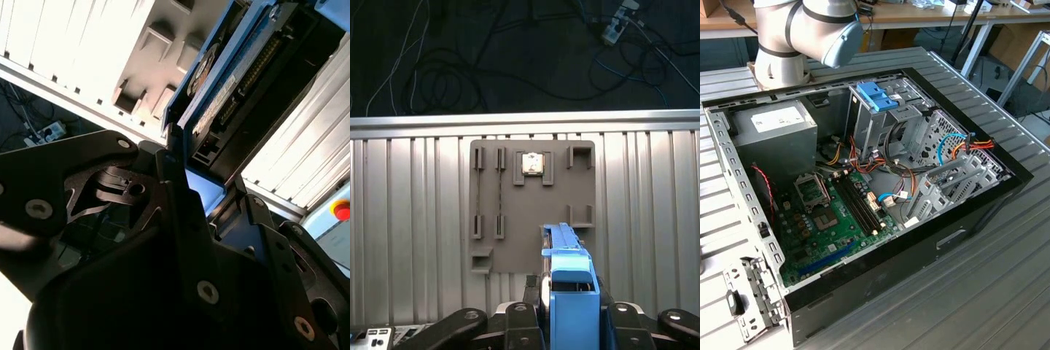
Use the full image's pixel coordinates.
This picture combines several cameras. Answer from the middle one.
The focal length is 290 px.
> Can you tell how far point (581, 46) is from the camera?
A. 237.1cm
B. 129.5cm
B
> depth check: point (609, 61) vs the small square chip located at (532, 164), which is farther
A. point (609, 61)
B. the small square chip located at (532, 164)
A
